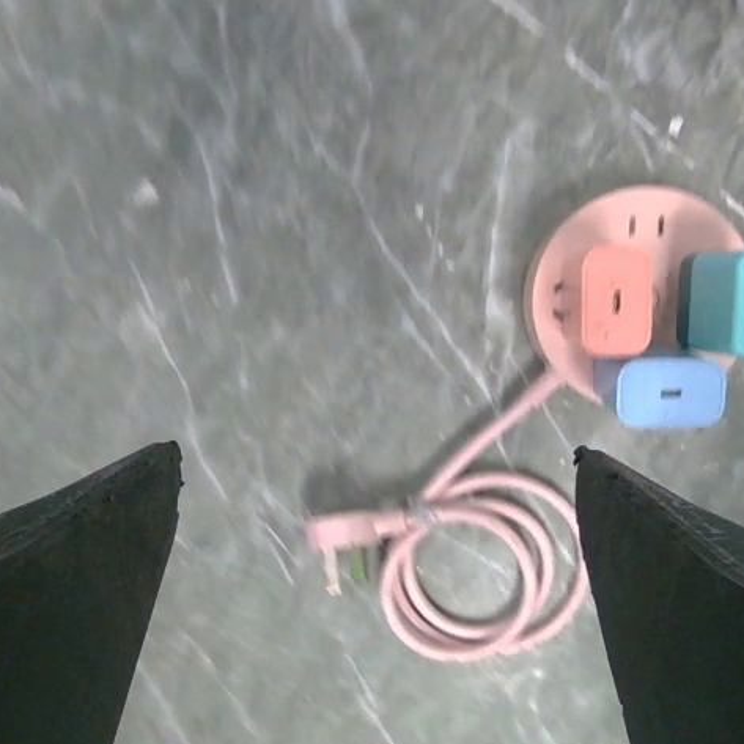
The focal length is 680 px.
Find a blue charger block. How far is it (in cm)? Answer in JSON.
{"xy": [740, 318], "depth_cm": 25.4}
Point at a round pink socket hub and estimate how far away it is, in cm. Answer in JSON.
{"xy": [656, 219], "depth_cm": 30.0}
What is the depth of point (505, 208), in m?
0.331
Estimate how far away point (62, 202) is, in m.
0.340
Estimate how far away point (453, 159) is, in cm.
32.9
